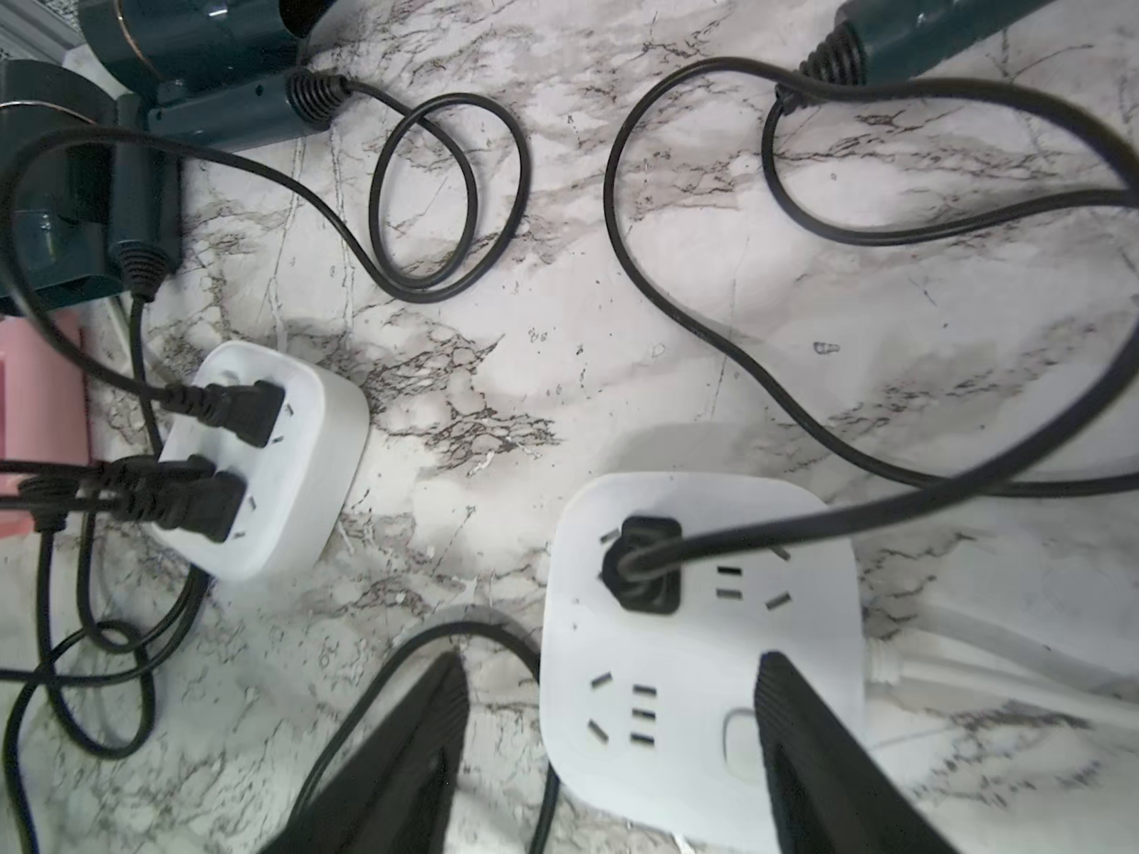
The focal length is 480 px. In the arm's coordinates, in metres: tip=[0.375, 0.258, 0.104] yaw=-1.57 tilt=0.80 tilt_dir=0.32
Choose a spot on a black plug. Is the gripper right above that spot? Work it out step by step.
Black plug: pixel (648, 597)
Spot straight below the gripper: (676, 643)
Error right in the picture ≈ -0.008 m
Error up in the picture ≈ 0.013 m
Picture right, in the arm's axes = (cos(yaw), sin(yaw)) = (cos(-1.57), sin(-1.57)) = (0.001, -1.000)
Picture up, in the arm's axes = (-sin(yaw), cos(yaw)) = (1.000, 0.001)
Move = error right × picture right + error up × picture up = -0.008 × (0.001, -1.000) + 0.013 × (1.000, 0.001) = (0.013, 0.008) m
Goal = tip + move = (0.375, 0.258) + (0.013, 0.008) = (0.388, 0.266) m
Length of the move = √(0.013² + 0.008²) = 0.015 m
Lined up (within 0.02 m)? 0.015 < 0.02, so yes
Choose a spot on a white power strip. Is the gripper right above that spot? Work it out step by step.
White power strip: pixel (296, 472)
Spot straight below the gripper: (676, 643)
Error right in the picture ≈ -0.170 m
Error up in the picture ≈ 0.058 m
Picture right, in the arm's axes = (cos(yaw), sin(yaw)) = (cos(-1.57), sin(-1.57)) = (0.001, -1.000)
Picture up, in the arm's axes = (-sin(yaw), cos(yaw)) = (1.000, 0.001)
Move = error right × picture right + error up × picture up = -0.170 × (0.001, -1.000) + 0.058 × (1.000, 0.001) = (0.058, 0.170) m
Goal = tip + move = (0.375, 0.258) + (0.058, 0.170) = (0.433, 0.428) m
Length of the move = √(0.058² + 0.170²) = 0.180 m
Lined up (within 0.02 m)? 0.180 ≥ 0.02, so no
